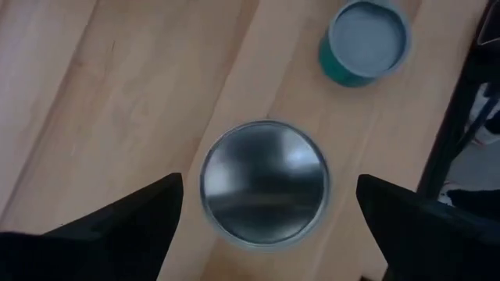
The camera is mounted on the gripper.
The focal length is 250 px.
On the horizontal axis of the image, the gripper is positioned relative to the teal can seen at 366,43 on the left.
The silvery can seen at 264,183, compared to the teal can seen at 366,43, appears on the left side in the image.
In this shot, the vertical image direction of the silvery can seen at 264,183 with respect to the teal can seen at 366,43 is down.
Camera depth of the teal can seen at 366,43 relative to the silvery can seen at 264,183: farther.
